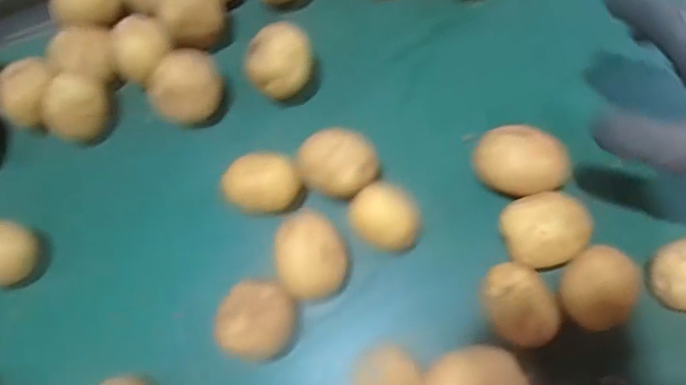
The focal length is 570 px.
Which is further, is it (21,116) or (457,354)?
(21,116)

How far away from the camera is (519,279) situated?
14.55 inches

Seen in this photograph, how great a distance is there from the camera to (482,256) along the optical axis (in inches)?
17.37

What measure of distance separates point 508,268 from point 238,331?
181mm

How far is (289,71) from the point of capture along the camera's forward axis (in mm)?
442

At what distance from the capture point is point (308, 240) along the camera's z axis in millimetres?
389

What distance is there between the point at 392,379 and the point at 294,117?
0.739 feet

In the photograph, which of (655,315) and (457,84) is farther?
(457,84)

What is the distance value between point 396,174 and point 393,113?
0.171ft

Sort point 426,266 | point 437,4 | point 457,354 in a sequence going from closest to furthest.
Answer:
1. point 457,354
2. point 426,266
3. point 437,4

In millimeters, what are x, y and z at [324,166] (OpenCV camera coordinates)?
(-13, -18, 398)

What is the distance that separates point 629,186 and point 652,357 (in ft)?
0.396

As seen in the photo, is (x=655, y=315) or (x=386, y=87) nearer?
(x=655, y=315)

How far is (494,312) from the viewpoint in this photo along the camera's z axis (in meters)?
0.371

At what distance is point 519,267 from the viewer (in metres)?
0.374

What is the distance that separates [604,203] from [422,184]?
5.32 inches

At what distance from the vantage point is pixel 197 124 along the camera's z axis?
1.507ft

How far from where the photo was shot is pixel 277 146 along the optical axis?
0.471 m

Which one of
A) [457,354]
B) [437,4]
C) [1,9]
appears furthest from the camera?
[1,9]

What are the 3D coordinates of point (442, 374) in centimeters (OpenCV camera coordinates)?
(6.2, 11.4, 35.8)

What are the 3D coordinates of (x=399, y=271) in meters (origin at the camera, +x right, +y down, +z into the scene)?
(0.044, 0.061, 0.444)

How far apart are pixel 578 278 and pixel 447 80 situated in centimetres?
19.3

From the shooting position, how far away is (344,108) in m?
0.478
